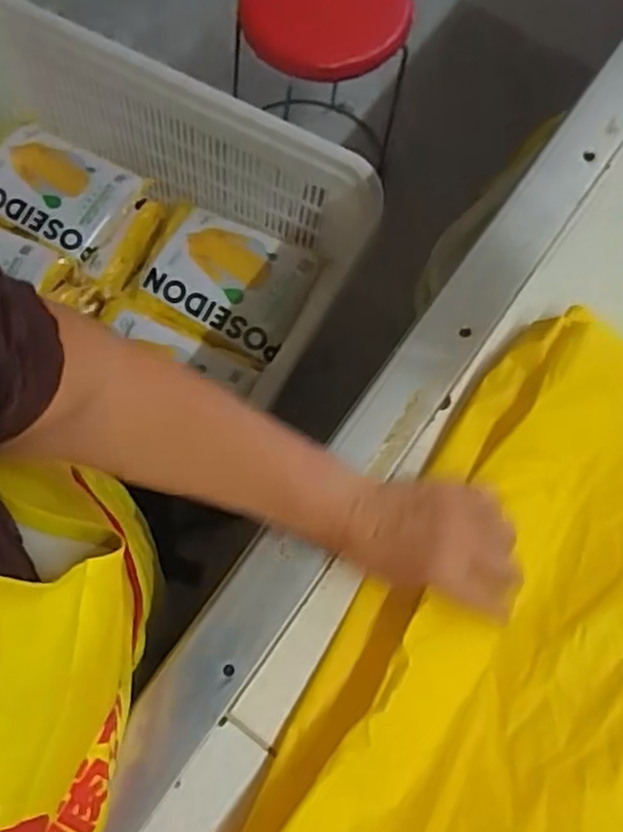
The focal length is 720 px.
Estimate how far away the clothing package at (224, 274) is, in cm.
128.8
